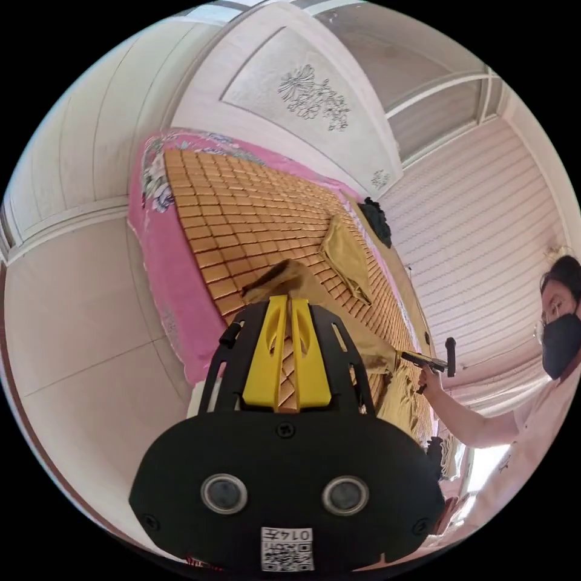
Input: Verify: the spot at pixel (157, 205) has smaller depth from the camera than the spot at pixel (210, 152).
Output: yes
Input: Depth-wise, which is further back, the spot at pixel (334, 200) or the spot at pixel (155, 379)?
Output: the spot at pixel (334, 200)
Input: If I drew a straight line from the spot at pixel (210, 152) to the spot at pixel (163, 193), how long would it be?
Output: Approximately 21.5 cm.
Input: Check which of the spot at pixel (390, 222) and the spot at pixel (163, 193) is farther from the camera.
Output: I think the spot at pixel (390, 222).
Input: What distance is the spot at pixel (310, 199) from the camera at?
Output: Estimated at 58.3 cm.
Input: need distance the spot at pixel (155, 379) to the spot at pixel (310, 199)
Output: Close to 91.6 cm.
